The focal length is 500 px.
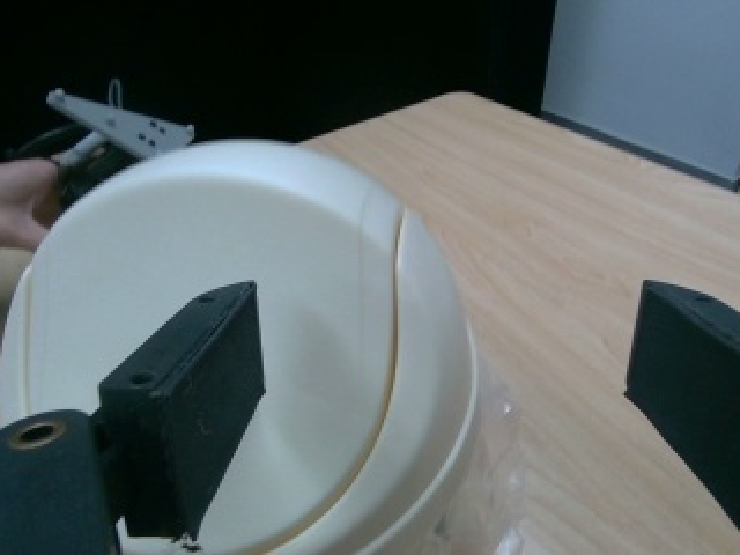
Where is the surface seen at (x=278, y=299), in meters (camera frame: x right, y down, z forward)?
(-0.021, 0.005, 0.119)

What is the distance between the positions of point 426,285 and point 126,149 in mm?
291

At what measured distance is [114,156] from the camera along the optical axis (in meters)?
0.346

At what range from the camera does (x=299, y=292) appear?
11.8 centimetres

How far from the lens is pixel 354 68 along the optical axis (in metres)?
1.306

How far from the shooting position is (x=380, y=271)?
0.378ft

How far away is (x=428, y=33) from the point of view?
1.379 meters

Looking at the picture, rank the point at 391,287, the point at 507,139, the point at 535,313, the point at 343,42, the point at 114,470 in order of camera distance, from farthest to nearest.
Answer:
the point at 343,42 > the point at 507,139 > the point at 535,313 > the point at 391,287 > the point at 114,470

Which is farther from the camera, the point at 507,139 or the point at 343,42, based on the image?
the point at 343,42

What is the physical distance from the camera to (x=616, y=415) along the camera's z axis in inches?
10.90

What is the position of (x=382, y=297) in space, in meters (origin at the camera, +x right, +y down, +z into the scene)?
(0.003, 0.005, 0.117)

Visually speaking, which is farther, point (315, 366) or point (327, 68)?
point (327, 68)

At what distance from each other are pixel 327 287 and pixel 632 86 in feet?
5.210

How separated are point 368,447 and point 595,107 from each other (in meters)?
1.649

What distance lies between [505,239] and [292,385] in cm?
33.3

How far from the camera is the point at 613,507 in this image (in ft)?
0.781

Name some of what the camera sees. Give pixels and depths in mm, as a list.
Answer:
- bin (297,301): 118 mm

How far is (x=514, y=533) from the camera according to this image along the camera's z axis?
18.8cm
